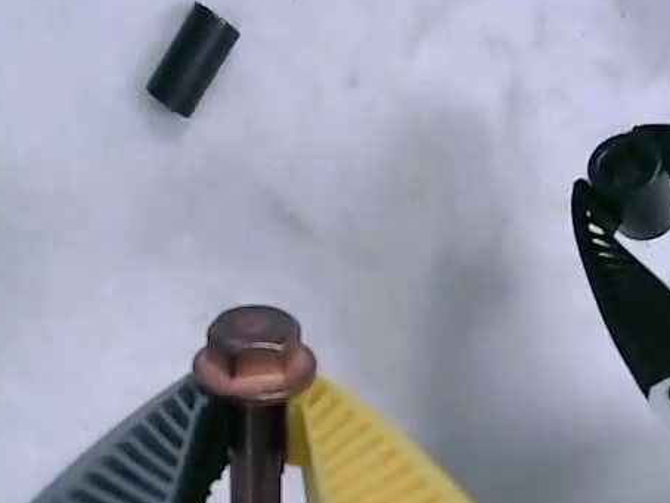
From where the camera is, is the surface at (30, 108) the more distant one compared to the surface at (624, 422)? Return a boolean.
False
What's the depth to the surface at (539, 497) (meters)? Just the number.
0.276
What is the depth value of the surface at (470, 356) (meters)? Just the number.
0.263
How far from the camera would you say the surface at (366, 16) is (meters)? Just the number.
0.235
depth from camera for the surface at (86, 160)
(Unit: meters) Just the number.
0.237
I want to know how far the surface at (146, 133) is from the camera. (Unit: meters) Just the number.
0.237
What is the true 3D distance from the surface at (146, 133) to the surface at (624, 422) (meters)? Just the number.
0.217
For the log: distance between the surface at (470, 356) and the surface at (539, 497) (meters)? Just the number.
0.069
